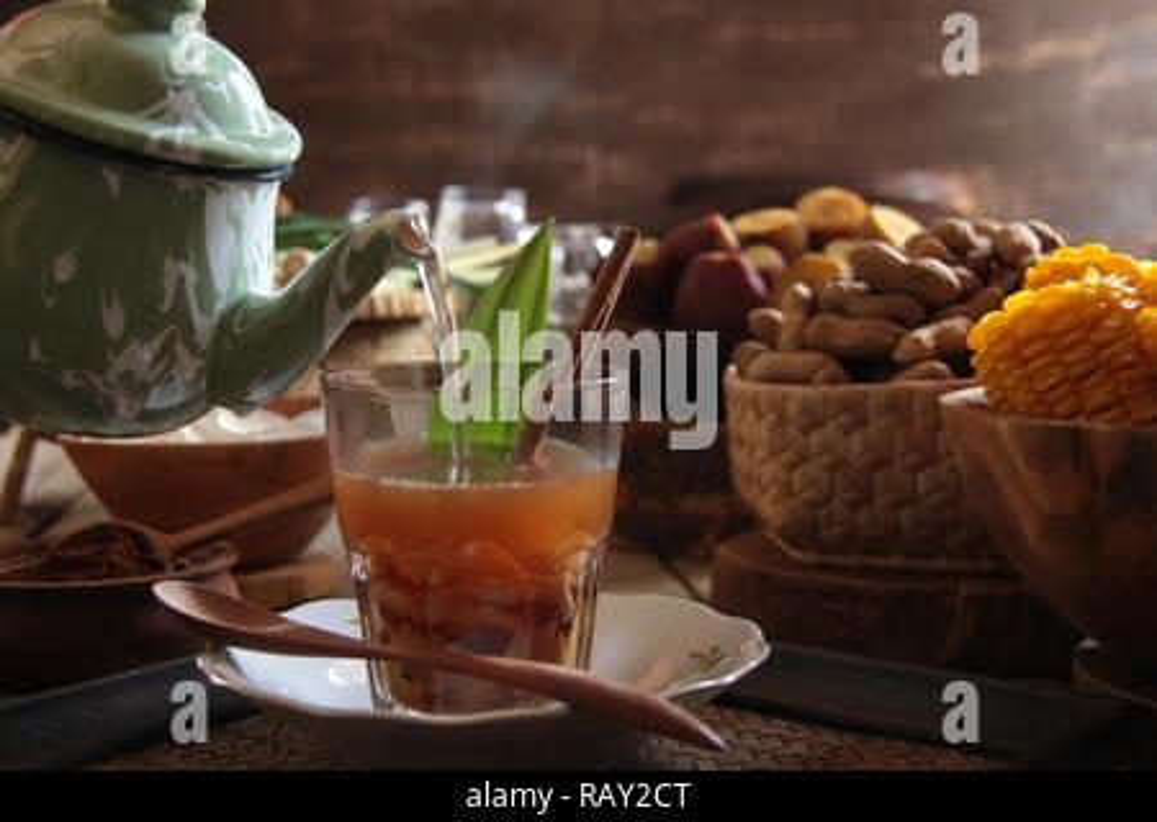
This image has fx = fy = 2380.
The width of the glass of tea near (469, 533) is 8.0 cm.
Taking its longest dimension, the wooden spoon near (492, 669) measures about 16.4 cm.
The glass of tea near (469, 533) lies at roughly 67.9 cm from the camera.
